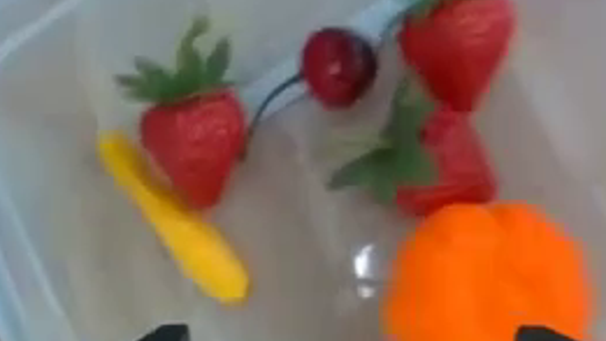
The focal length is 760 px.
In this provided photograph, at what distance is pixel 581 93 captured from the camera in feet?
0.733

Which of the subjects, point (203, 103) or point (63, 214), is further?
point (63, 214)

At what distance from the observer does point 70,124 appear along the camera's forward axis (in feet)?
0.833

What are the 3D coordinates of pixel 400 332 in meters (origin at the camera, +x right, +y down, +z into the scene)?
(0.024, 0.040, 0.186)

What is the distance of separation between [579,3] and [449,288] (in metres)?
0.103

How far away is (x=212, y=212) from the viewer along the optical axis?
0.238 meters

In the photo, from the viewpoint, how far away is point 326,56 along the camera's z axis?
218 millimetres

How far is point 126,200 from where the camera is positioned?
0.245 m

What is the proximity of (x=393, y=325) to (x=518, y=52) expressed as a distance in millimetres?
94

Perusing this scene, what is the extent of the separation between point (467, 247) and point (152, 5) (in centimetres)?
13.7

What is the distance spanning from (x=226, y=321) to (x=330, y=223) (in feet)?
0.145

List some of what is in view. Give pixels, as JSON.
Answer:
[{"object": "clear tupperware", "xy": [372, 212]}]

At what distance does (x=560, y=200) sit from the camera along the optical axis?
0.219 metres

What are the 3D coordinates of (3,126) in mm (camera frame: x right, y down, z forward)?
(-102, -15, 259)

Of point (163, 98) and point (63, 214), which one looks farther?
point (63, 214)

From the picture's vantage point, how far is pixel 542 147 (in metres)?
0.223

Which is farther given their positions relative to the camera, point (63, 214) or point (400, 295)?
point (63, 214)

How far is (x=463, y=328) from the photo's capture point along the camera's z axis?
0.583 feet
